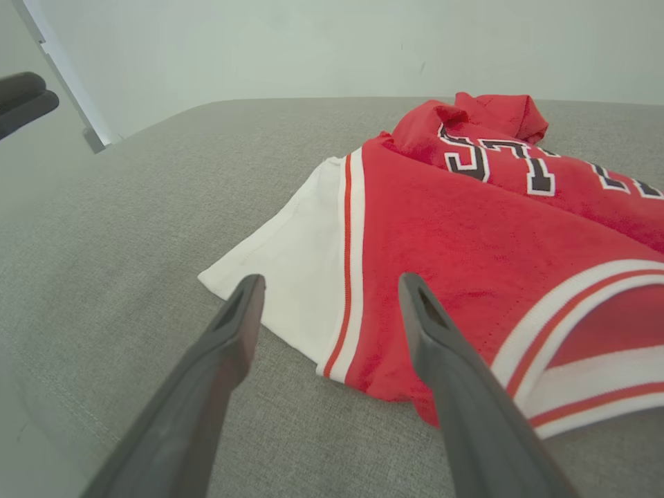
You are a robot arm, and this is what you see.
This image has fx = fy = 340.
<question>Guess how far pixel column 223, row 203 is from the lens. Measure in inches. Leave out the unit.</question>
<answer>11.8</answer>
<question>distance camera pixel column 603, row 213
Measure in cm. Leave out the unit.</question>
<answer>14.3</answer>
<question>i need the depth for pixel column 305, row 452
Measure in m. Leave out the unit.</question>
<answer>0.142</answer>
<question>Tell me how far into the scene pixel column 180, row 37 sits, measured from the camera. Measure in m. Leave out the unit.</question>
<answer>0.718</answer>
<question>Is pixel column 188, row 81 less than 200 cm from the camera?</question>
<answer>Yes</answer>
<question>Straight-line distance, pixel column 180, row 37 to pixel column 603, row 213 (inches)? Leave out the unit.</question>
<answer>33.2</answer>
